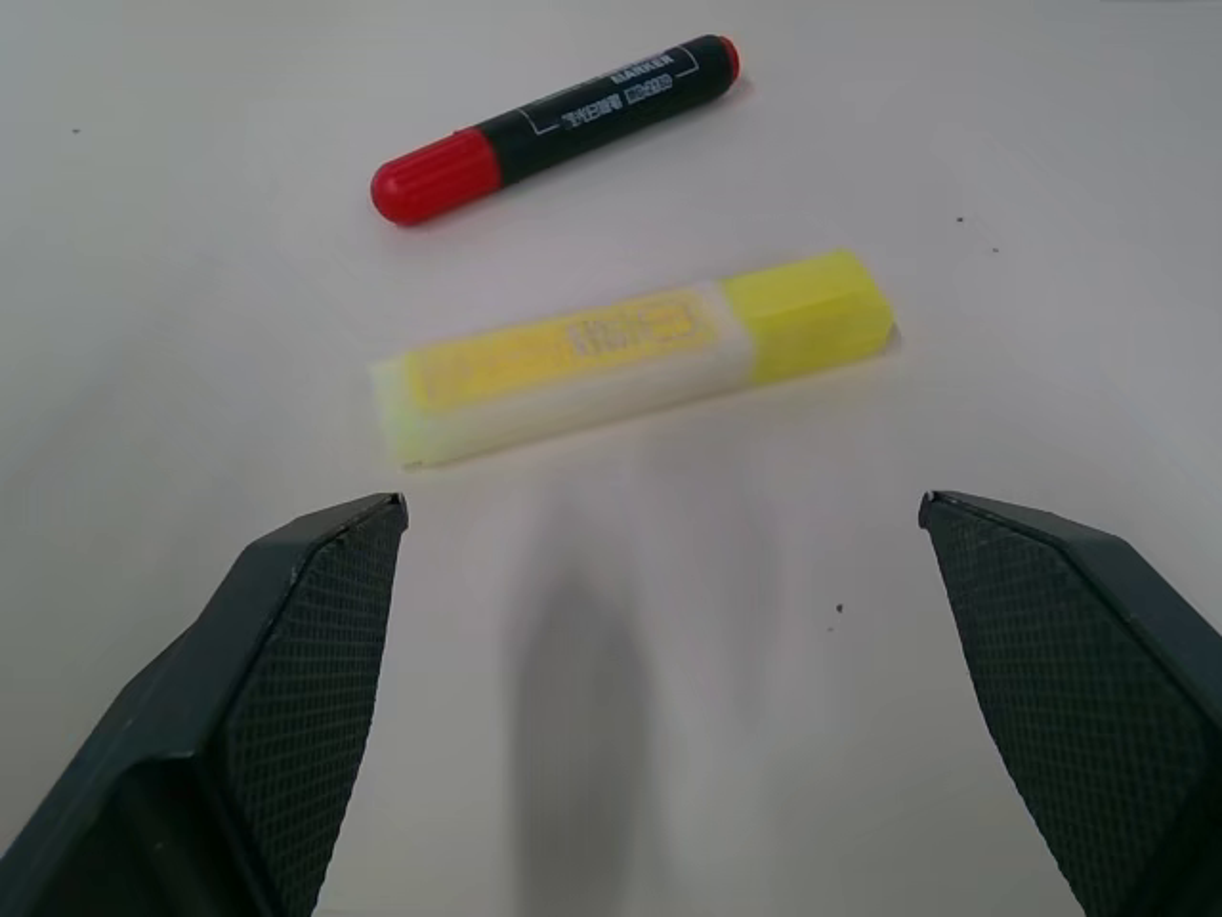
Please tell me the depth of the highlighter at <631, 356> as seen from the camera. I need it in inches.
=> 6.0
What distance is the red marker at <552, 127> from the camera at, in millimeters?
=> 192
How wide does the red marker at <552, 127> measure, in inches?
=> 0.6
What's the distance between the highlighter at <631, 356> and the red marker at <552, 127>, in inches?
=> 3.0
